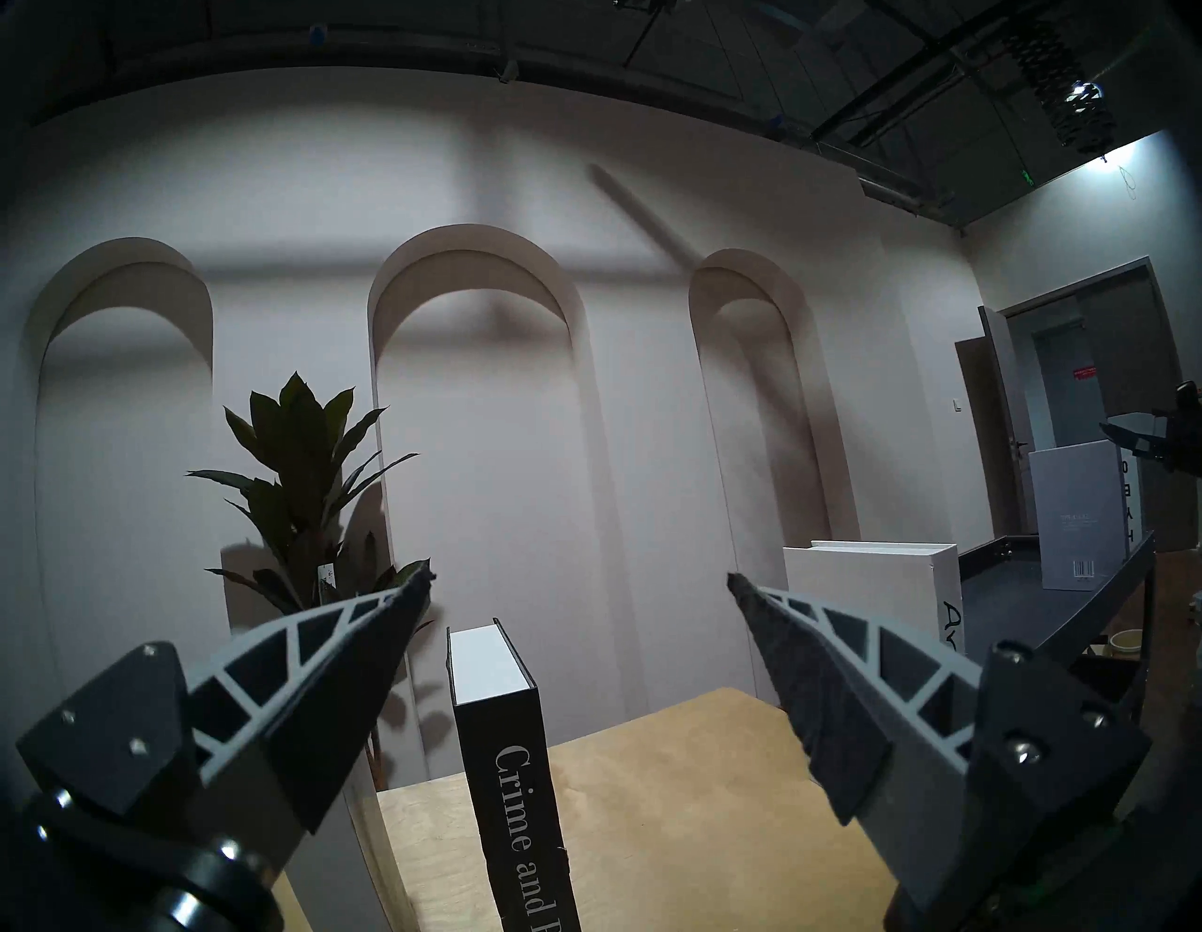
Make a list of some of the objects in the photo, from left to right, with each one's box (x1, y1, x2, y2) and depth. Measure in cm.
- green potted plant: [188, 373, 424, 791], 109.1 cm
- black book: [447, 619, 580, 932], 20.4 cm
- white book: [783, 541, 967, 653], 33.4 cm
- grey door: [955, 336, 1021, 536], 320.0 cm
- grey door: [979, 306, 1037, 533], 294.0 cm

